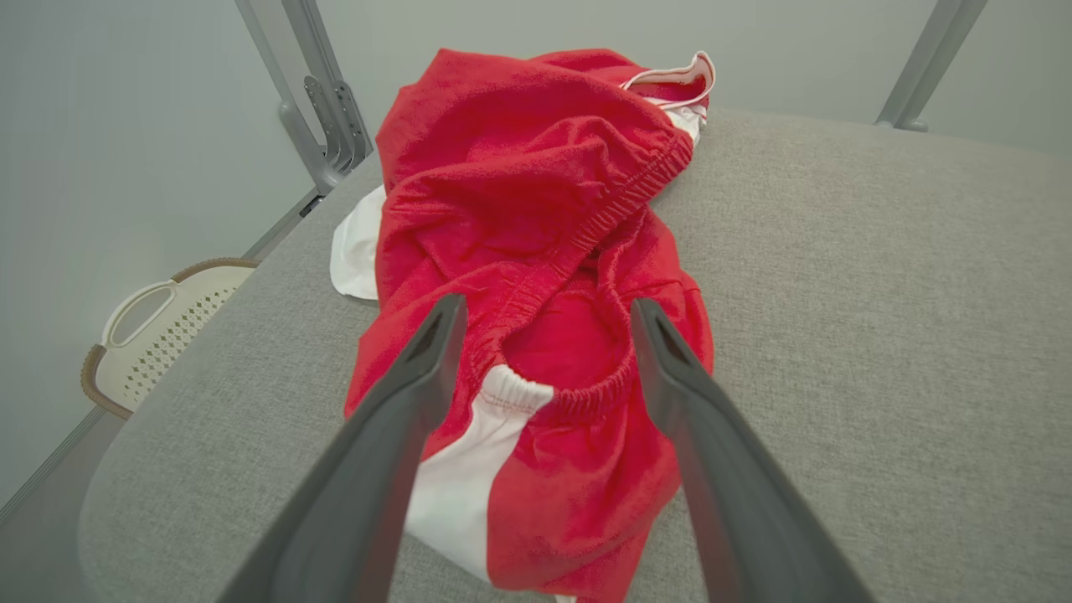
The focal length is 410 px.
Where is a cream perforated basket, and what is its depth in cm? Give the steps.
Position in the image: (128, 363)
Opposite edges: (92, 399), (207, 261)
Span in pixels = √((207 - 92)² + (399 - 261)²) = 180 px
Real span ≈ 21.7 cm
Depth = focal length × real span / span in pixels = 410 × 21.7 / 180 = 49.4 cm
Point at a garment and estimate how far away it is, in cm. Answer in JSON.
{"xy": [530, 152], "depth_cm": 16.9}
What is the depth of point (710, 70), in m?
0.290
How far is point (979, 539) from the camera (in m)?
0.141
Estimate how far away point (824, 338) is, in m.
0.196
